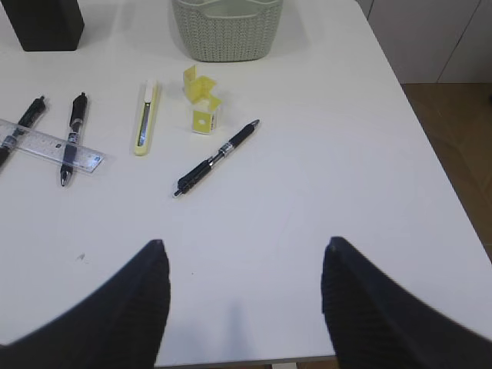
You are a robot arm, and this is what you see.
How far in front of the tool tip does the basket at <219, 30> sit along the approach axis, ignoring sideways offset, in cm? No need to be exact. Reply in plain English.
Only counting the approach direction, the basket at <219, 30> is forward of the fingertip plane by 43 cm.
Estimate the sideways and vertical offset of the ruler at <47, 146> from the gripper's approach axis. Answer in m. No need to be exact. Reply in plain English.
The alignment correction needed for the ruler at <47, 146> in the tool frame is 0.21 m left and 0.08 m down.
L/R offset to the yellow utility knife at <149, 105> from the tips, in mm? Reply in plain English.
In the left-right direction, the yellow utility knife at <149, 105> is displaced from the claw by 112 mm left.
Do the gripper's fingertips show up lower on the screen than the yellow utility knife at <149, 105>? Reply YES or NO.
YES.
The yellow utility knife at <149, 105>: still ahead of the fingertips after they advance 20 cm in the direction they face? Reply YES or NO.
YES
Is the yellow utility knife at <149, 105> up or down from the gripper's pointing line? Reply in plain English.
In gripper coordinates, pointing straight at the yellow utility knife at <149, 105> requires the gripper to move down.
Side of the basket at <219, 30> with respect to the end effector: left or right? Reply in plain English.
In the photo, the basket at <219, 30> is found to the left of the gripper.
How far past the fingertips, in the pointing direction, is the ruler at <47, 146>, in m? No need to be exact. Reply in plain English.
The axial distance from the jaws to the ruler at <47, 146> is 0.30 m.
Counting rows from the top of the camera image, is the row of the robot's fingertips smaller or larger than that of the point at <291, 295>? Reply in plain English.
The row number is smaller for the robot's fingertips.
